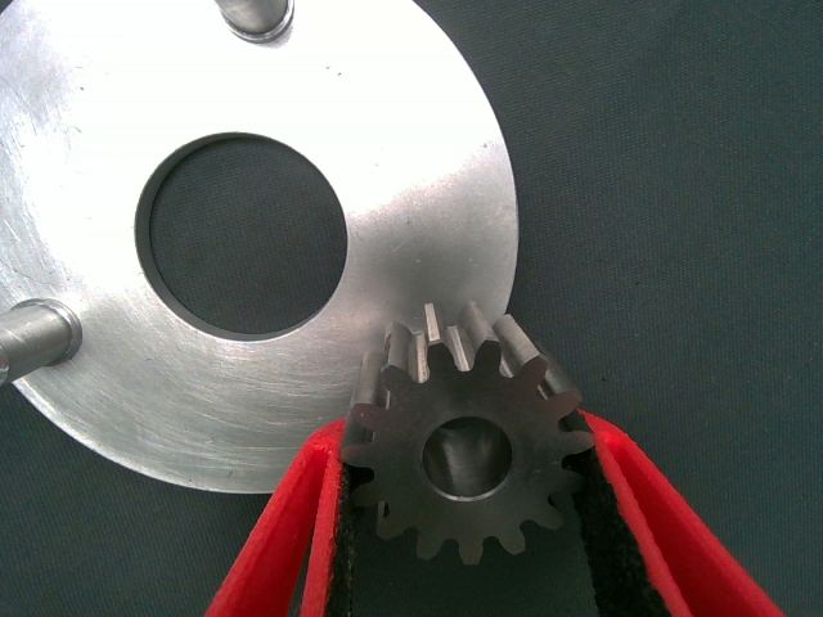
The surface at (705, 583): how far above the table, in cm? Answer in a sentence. Relative to the table, the height of the surface at (705, 583) is 7.8 centimetres.
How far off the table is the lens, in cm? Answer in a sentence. The lens's height over the table is 12.8 centimetres.
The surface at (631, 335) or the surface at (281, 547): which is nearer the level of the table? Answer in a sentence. The one that's lower is the surface at (631, 335).
